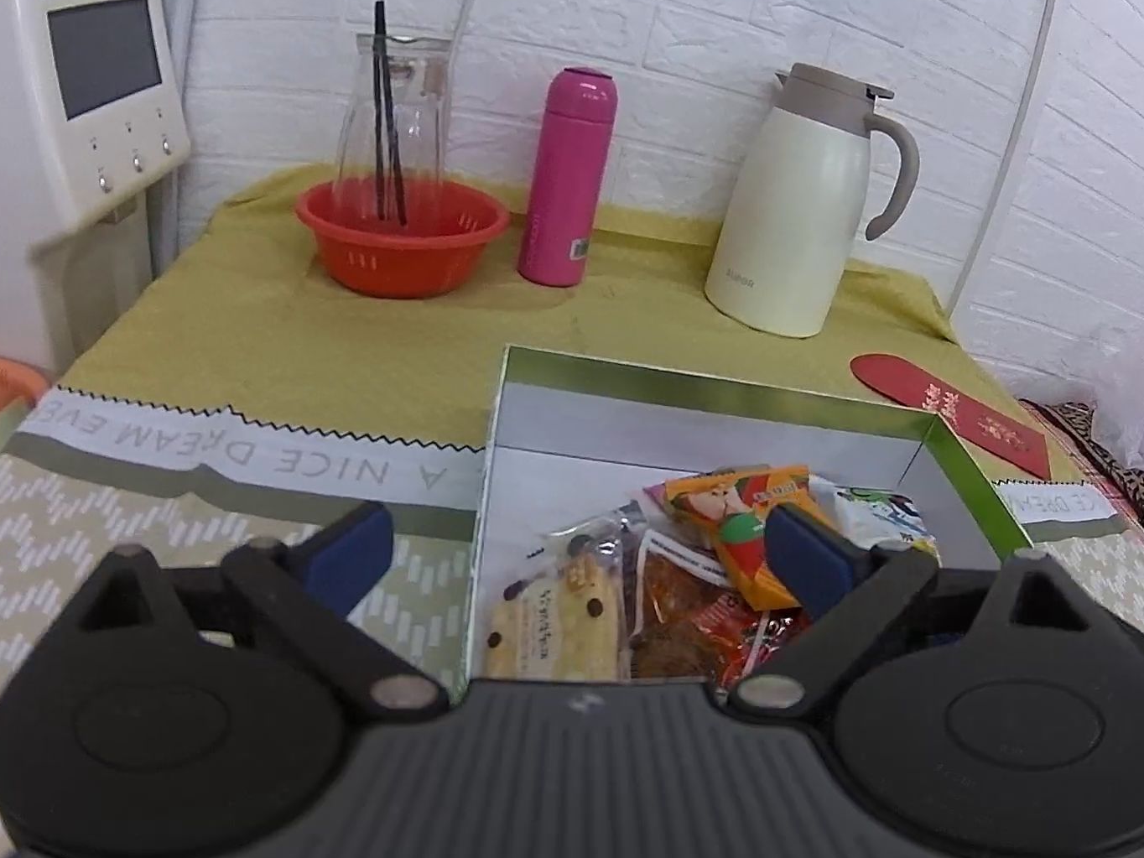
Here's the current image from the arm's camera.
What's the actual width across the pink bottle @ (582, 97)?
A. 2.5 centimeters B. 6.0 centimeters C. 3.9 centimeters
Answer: B
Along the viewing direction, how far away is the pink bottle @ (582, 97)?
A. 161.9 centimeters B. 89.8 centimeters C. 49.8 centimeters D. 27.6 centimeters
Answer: C
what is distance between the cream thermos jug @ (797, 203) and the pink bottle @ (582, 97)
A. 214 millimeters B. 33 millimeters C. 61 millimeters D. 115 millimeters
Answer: A
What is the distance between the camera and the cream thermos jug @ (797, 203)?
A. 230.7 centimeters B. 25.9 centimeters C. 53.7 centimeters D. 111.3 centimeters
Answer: C
